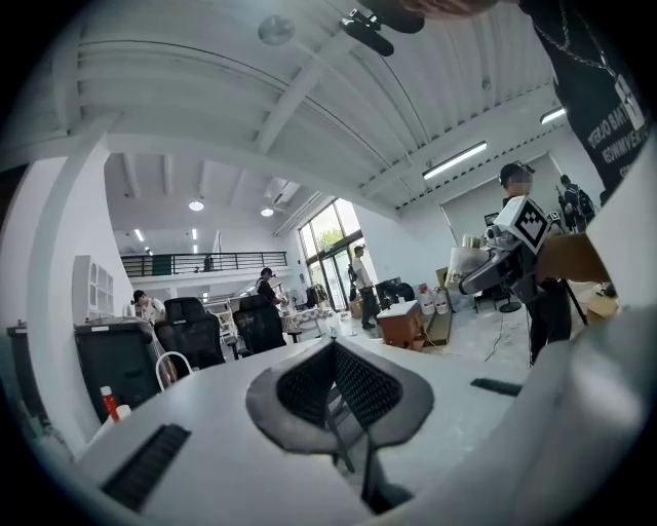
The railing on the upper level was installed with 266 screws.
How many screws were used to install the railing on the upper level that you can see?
The railing was installed with 266 screws.
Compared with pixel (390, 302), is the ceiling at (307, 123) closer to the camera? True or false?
True
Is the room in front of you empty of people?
No, several people are in the room.
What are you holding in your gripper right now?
I'm not holding anything in my gripper.
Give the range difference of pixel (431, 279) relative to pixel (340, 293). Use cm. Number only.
-249
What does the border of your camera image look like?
Dark, rounded fisheye vignette.
